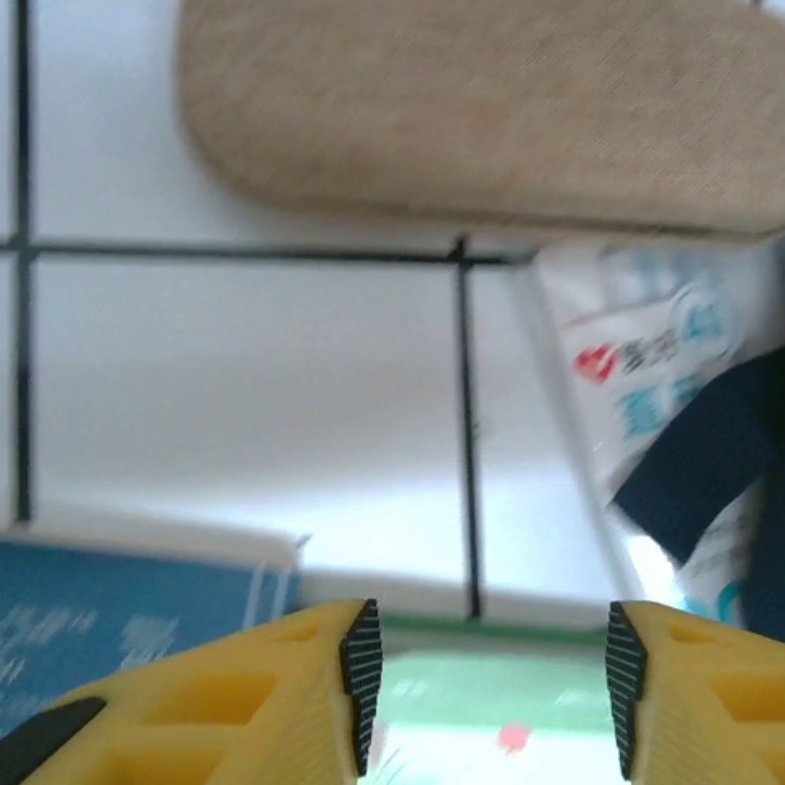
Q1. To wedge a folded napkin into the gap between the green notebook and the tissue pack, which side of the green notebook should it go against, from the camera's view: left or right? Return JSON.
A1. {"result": "right"}

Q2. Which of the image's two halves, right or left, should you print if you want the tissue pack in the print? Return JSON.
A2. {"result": "right"}

